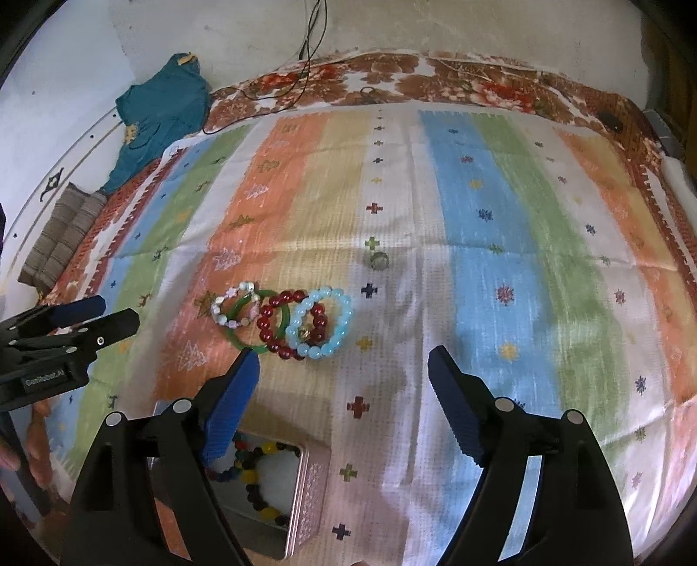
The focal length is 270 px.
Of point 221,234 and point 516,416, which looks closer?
point 516,416

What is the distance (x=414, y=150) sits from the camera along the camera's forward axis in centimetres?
38.8

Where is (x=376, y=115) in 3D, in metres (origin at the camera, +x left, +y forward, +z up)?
(-0.059, 0.484, 0.360)

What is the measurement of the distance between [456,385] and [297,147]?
0.48m

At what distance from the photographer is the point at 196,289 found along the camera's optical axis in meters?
0.31

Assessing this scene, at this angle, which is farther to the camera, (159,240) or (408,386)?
(159,240)

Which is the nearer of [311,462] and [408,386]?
[311,462]

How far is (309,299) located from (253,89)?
2.744ft

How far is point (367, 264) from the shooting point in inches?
11.21

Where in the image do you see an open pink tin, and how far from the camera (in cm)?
[305, 492], 13.4 cm

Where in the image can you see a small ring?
(379,260)

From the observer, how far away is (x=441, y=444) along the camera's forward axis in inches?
7.10

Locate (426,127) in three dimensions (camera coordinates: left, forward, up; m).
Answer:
(-0.149, 0.432, 0.300)

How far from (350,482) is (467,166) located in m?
0.43

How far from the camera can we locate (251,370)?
0.11 m

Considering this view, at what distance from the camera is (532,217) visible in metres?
0.29

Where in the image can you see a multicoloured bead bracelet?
(253, 470)

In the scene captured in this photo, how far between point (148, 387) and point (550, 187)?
63.3 centimetres

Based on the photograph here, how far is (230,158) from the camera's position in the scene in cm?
47.1

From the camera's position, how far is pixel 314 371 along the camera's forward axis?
0.24 m
